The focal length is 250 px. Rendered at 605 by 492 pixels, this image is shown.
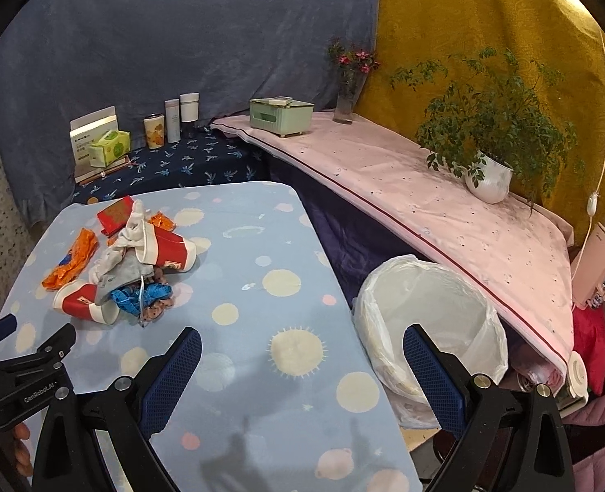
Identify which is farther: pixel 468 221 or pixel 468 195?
pixel 468 195

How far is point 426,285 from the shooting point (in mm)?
403

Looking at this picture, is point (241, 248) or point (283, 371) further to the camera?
point (241, 248)

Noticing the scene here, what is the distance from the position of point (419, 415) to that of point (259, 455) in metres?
0.205

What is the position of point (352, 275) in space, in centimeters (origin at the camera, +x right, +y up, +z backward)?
(17.2, -9.9, -84.9)

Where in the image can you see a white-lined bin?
(428, 324)

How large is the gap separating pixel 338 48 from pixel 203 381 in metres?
1.332

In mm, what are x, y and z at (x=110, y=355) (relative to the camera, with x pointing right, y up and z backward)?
(-240, -132, -225)

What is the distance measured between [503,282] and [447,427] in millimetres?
429

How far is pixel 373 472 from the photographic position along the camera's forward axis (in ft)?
0.544

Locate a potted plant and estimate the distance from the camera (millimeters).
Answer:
(490, 181), 576 millimeters

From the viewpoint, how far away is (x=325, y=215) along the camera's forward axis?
2.782 ft

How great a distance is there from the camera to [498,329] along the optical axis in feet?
0.959

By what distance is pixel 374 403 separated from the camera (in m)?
0.227

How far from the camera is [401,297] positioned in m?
0.422

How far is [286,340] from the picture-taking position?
283 millimetres

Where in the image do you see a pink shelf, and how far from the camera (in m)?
(444,213), 0.511 m

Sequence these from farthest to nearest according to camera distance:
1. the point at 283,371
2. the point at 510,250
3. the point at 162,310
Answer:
1. the point at 510,250
2. the point at 162,310
3. the point at 283,371

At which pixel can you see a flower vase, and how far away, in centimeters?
[349,95], 104.7 centimeters

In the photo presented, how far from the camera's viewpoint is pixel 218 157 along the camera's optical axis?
2.604 feet

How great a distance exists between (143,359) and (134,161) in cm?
81.2
